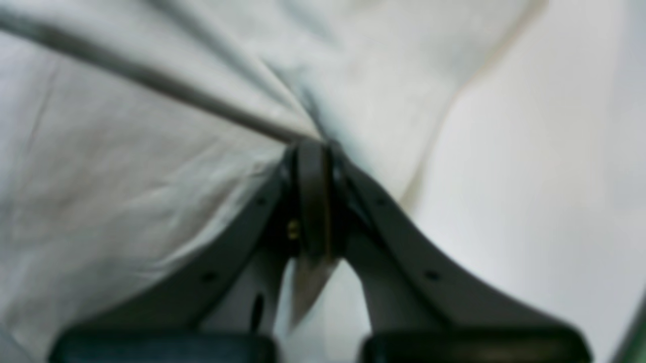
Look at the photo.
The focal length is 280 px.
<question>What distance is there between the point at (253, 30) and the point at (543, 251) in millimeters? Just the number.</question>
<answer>161</answer>
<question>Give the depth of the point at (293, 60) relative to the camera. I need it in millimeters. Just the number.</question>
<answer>119</answer>
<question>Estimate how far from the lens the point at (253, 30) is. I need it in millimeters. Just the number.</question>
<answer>116</answer>
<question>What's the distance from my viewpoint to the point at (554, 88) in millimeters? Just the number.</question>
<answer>118</answer>
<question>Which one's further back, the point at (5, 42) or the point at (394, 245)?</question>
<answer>point at (5, 42)</answer>
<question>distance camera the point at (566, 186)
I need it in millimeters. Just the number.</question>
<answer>123</answer>
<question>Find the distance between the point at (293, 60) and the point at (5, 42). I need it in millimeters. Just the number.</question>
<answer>109</answer>
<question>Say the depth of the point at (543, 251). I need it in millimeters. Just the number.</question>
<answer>125</answer>
